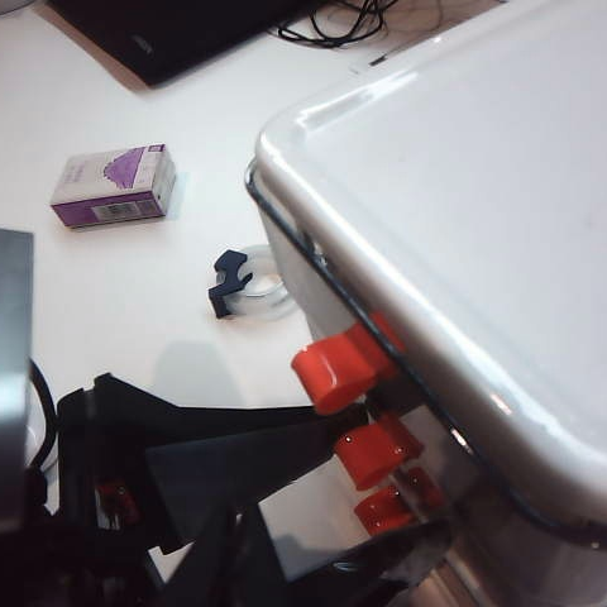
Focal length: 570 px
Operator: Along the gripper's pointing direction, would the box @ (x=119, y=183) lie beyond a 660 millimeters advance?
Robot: no
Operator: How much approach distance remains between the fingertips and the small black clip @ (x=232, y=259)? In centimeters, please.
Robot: About 23.7 centimeters, forward only.
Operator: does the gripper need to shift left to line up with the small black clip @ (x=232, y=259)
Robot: yes
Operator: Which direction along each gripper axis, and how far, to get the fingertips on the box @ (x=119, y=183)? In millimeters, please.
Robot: It's 116 millimeters left, 54 millimeters down and 310 millimeters forward in the gripper's frame.
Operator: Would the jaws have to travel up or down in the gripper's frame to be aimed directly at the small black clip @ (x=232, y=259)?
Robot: Go down.
